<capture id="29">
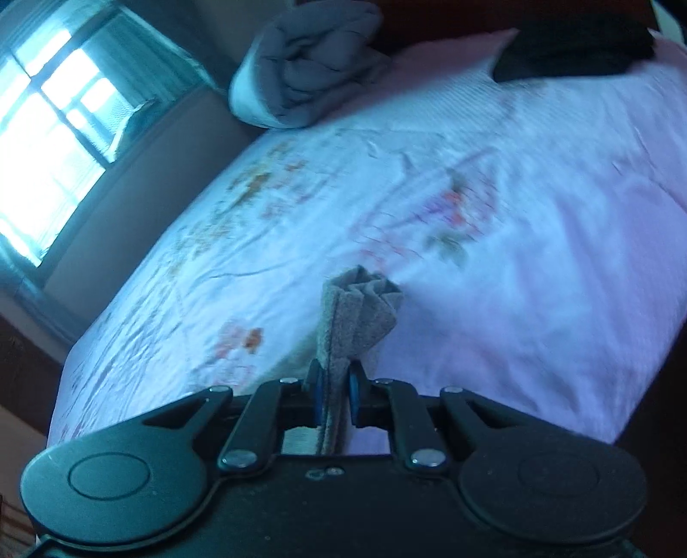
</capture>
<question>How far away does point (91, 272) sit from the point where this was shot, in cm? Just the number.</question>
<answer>149.5</answer>
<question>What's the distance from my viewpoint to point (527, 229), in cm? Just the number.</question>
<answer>22.0</answer>
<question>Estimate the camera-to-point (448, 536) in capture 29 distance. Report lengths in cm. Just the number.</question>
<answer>3.6</answer>
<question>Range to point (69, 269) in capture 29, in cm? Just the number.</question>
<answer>141.6</answer>
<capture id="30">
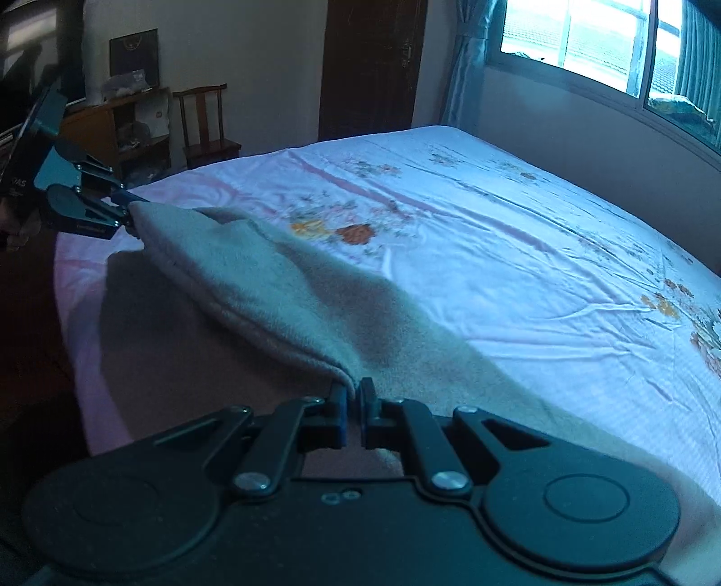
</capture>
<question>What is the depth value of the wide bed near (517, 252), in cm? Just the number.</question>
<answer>49.2</answer>
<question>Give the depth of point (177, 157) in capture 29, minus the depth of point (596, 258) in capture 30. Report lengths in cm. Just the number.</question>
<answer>100.8</answer>
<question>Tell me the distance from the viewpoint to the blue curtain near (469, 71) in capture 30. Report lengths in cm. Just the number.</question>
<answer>130.9</answer>
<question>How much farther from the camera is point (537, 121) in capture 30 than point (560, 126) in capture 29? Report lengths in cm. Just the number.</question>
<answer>104.9</answer>
